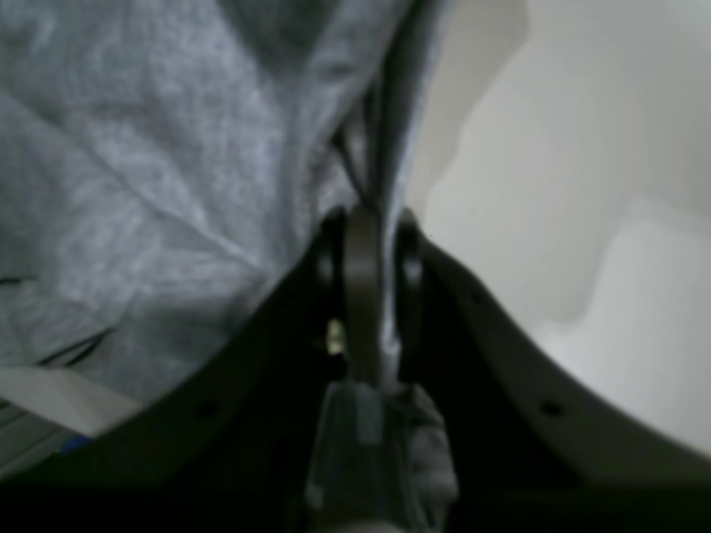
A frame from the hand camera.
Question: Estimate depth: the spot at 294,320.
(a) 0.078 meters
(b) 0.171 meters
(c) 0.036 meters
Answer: a

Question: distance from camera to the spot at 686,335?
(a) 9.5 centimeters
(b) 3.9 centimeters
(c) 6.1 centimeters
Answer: a

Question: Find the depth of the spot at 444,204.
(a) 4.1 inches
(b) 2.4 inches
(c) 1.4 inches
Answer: a

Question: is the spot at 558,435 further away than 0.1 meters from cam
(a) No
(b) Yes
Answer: a

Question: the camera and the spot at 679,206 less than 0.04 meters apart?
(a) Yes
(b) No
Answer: b

